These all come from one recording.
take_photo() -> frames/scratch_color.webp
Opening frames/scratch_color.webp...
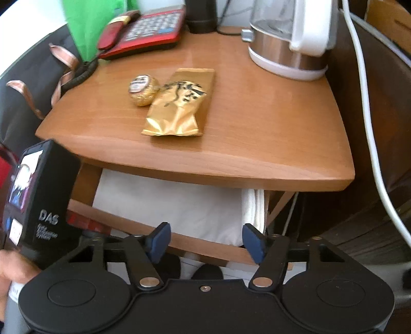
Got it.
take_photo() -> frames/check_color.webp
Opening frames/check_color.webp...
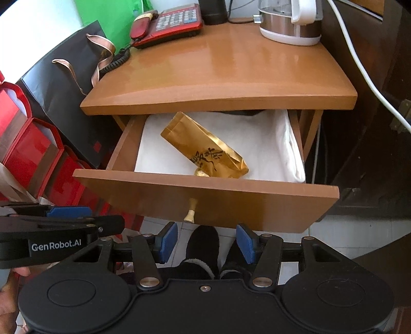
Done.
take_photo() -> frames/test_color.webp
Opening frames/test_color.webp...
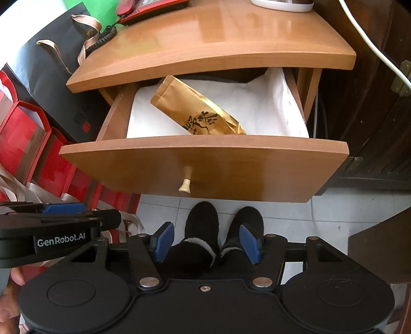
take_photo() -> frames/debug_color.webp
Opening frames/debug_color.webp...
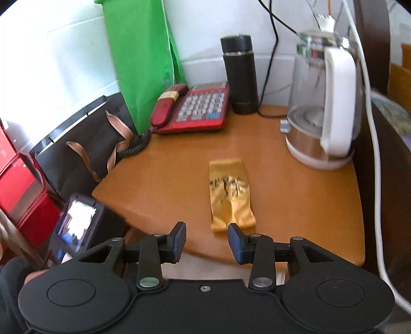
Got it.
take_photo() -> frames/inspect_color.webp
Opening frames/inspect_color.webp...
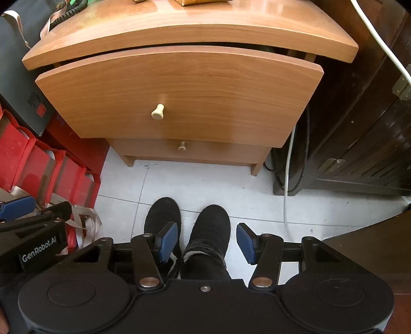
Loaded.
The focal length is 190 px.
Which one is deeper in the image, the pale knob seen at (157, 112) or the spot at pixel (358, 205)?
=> the spot at pixel (358, 205)
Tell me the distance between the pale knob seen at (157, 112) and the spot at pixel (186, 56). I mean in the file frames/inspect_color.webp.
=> approx. 7.8 cm
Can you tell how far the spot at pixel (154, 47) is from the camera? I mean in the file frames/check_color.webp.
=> approx. 34.0 cm
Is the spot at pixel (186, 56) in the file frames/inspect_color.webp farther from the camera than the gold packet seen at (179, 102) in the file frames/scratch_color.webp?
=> nope
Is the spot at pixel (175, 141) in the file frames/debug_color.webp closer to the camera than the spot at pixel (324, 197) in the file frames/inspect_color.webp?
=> yep
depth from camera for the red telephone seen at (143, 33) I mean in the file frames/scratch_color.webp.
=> approx. 25.8 cm
